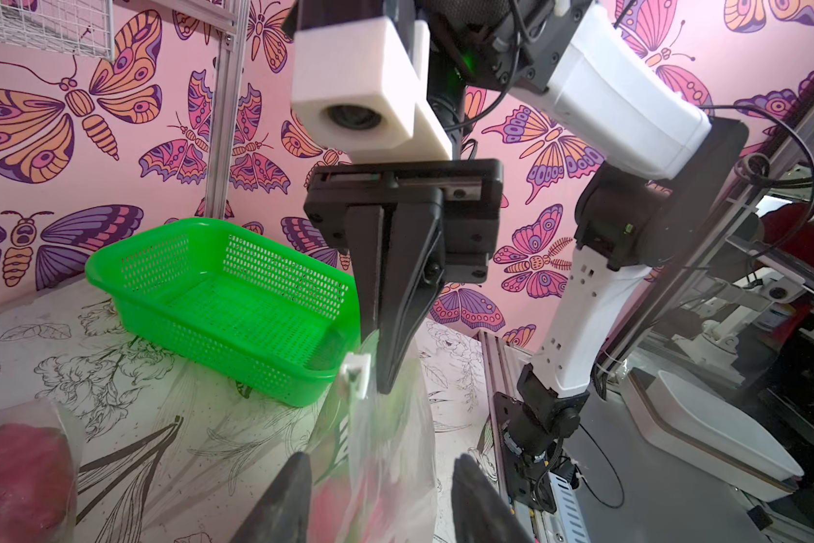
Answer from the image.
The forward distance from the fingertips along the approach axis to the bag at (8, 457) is 3.8 in.
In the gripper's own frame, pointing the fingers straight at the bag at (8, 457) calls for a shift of 10.7 in to the left and 4.8 in down.
